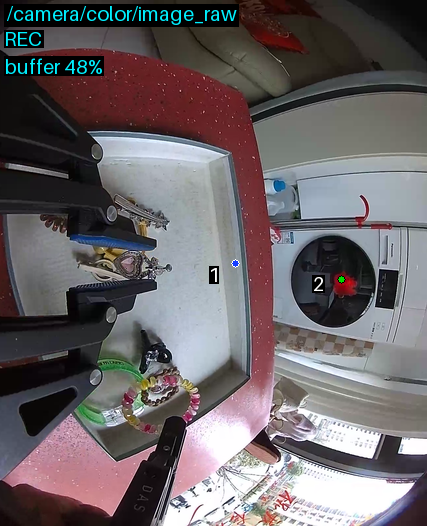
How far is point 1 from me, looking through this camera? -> 225 mm
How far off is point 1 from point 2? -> 921 mm
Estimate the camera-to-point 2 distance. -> 855 mm
